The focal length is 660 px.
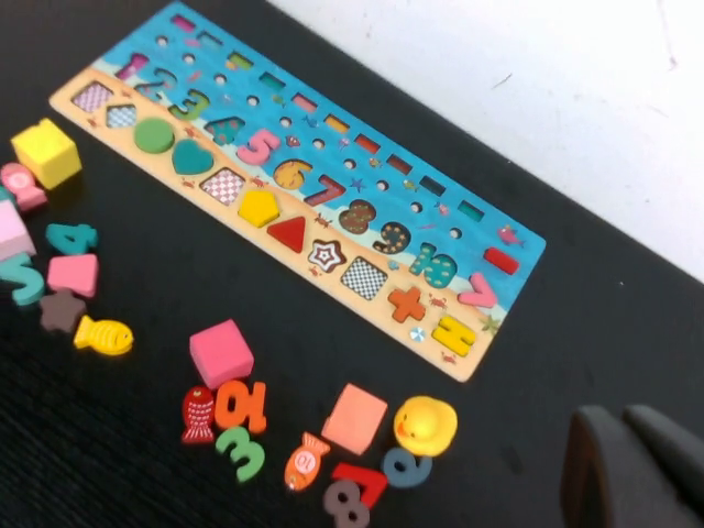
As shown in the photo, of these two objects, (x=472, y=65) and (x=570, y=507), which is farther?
(x=472, y=65)

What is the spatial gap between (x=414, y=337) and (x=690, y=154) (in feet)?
1.004

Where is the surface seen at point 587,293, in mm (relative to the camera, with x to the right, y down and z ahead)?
(246, 21, 671)

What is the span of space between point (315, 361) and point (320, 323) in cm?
3.5

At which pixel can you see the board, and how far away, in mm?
(497, 249), 665 mm

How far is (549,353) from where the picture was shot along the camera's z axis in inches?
24.59

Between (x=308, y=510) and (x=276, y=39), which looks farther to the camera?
(x=276, y=39)

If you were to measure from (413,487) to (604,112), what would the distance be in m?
0.389

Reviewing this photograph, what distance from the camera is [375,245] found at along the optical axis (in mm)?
631

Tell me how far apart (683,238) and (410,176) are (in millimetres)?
287

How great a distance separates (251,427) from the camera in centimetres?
51.5

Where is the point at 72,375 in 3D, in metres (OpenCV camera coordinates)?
(-0.206, 0.079, 0.509)

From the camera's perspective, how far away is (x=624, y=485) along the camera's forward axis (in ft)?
0.280

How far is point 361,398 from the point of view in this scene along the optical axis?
1.707ft

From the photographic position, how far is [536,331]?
633mm

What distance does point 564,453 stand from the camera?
1.895ft

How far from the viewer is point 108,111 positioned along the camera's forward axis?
2.048ft

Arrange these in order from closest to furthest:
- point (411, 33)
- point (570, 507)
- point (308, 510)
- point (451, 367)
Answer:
point (570, 507)
point (308, 510)
point (451, 367)
point (411, 33)
